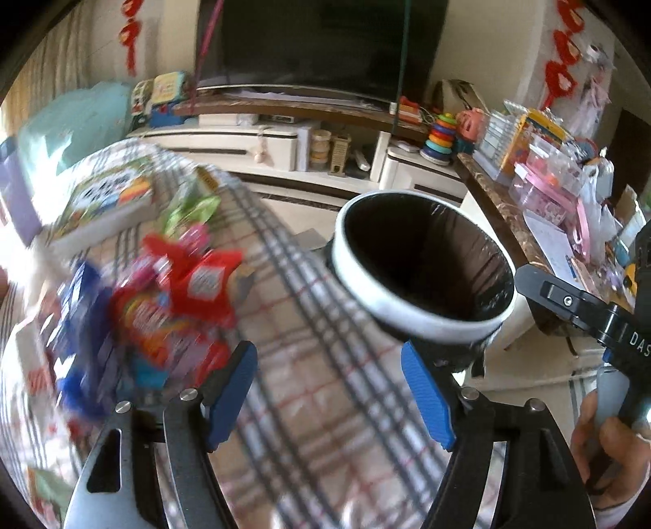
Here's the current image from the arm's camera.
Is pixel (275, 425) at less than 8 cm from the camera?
No.
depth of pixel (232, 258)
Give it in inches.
5.5 in.
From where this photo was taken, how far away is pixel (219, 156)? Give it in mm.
1063 mm.
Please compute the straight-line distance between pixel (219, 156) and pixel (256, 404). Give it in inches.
49.8 in.
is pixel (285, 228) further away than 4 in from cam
Yes.
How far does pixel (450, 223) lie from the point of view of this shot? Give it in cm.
30.2 cm.
